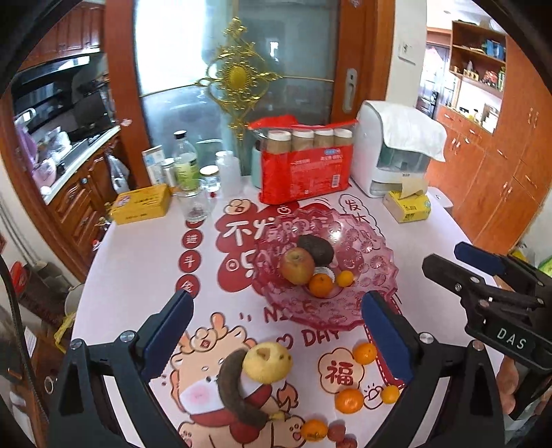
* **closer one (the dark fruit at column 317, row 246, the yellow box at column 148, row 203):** dark fruit
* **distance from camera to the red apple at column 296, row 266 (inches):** 14.2
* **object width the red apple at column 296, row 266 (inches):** 2.6
